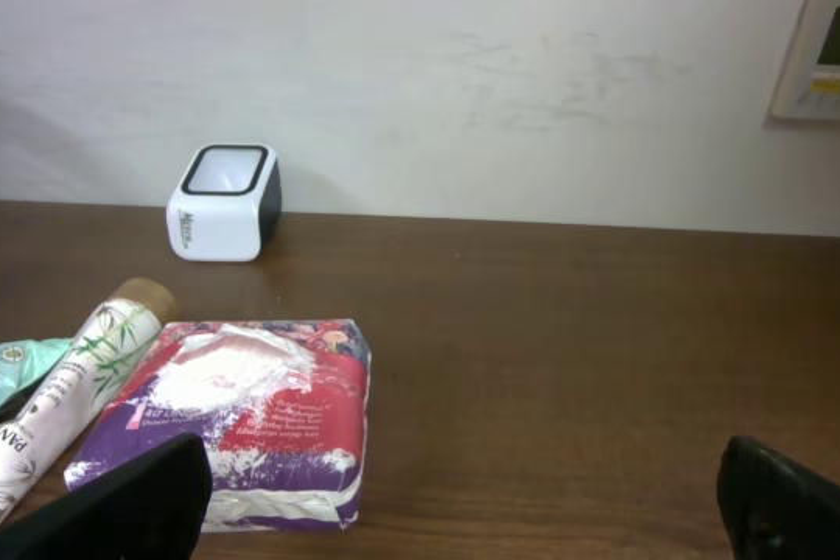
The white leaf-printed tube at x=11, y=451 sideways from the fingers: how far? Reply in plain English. Roughly 9.1 in to the left for the white leaf-printed tube at x=11, y=451.
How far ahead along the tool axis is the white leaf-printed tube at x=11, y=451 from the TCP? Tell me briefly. Around 4.9 in to go.
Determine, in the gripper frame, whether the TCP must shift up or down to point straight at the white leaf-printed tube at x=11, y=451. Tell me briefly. Go down.
